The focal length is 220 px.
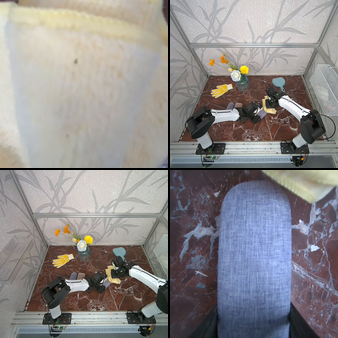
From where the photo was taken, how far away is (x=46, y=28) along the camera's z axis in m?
0.07

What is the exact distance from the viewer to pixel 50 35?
0.07 metres

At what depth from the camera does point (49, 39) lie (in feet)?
0.22

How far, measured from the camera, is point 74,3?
0.07 m

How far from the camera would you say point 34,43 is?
0.07 m

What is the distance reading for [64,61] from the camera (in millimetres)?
67

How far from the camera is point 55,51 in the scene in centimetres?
6.7
